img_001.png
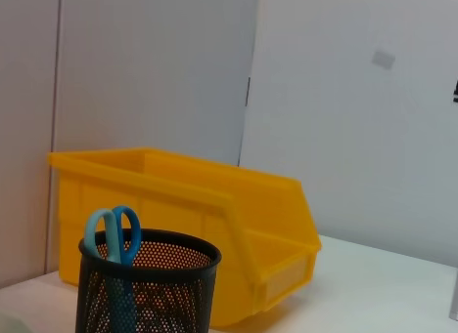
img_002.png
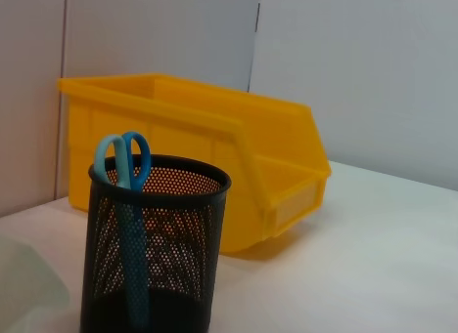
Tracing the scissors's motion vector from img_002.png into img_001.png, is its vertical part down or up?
down
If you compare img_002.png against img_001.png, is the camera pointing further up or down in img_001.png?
up
